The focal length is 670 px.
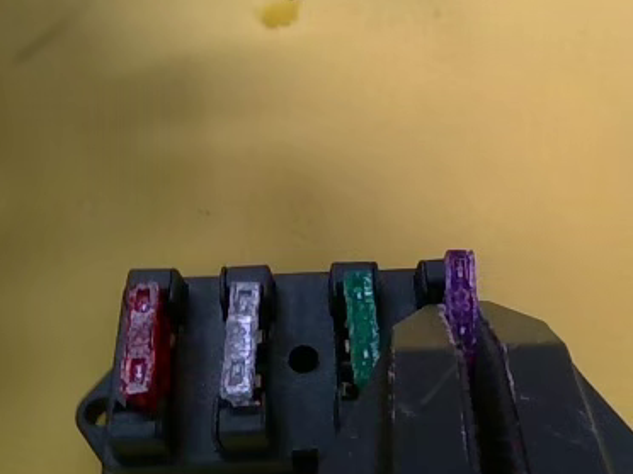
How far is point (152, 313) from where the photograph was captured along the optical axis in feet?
0.374

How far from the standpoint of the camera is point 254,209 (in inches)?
5.85

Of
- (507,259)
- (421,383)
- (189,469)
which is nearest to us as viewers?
(421,383)

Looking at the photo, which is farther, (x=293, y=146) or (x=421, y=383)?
(x=293, y=146)

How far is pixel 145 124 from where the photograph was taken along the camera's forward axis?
0.529ft

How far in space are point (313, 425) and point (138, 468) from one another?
2.8cm

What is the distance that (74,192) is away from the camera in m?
0.152

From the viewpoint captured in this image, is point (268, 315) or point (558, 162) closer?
point (268, 315)

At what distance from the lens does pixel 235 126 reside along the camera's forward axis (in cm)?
16.0

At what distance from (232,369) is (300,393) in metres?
0.013

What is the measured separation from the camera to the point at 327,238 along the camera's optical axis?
14.5 centimetres

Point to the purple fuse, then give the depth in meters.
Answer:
(458,293), 0.103 meters

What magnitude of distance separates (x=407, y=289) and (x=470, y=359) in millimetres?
36

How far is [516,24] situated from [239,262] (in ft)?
0.317

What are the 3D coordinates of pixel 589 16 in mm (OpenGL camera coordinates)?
(73, 59, -174)

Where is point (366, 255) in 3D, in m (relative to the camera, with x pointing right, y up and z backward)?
(0.011, -0.004, -0.142)

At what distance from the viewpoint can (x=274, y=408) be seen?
0.375ft

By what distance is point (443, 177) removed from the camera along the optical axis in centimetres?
15.0
